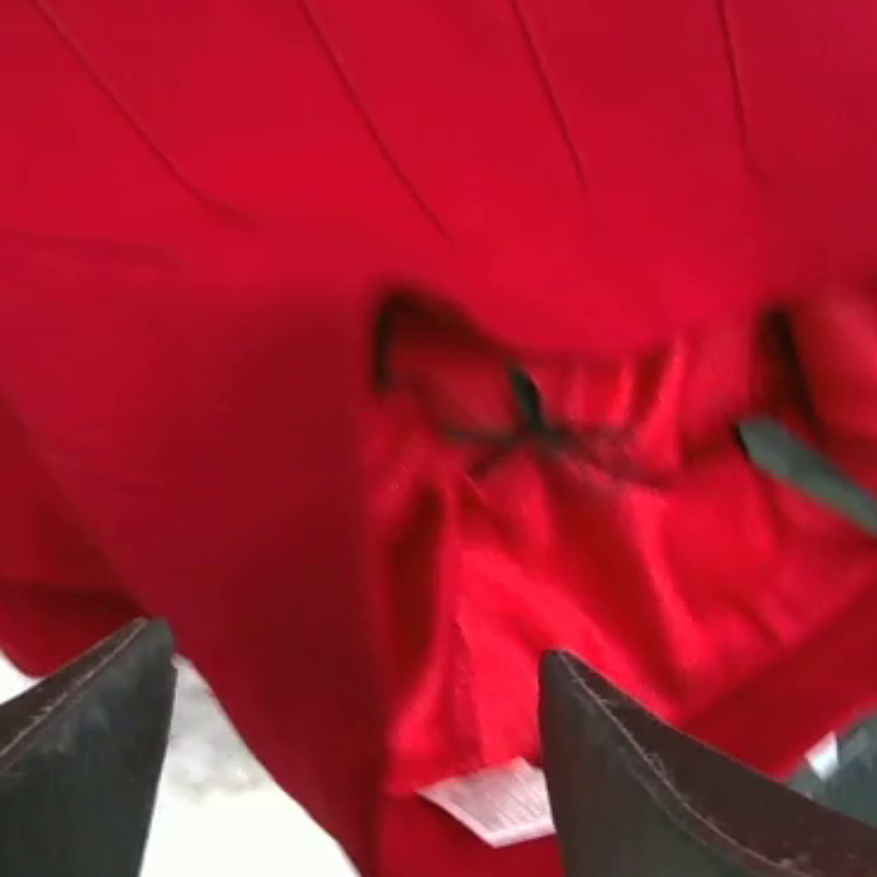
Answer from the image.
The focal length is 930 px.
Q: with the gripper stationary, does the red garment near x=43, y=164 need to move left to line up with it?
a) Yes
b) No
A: b)
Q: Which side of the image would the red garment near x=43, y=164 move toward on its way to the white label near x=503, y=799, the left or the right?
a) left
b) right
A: b)
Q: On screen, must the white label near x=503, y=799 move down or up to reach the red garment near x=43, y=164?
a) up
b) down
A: a)
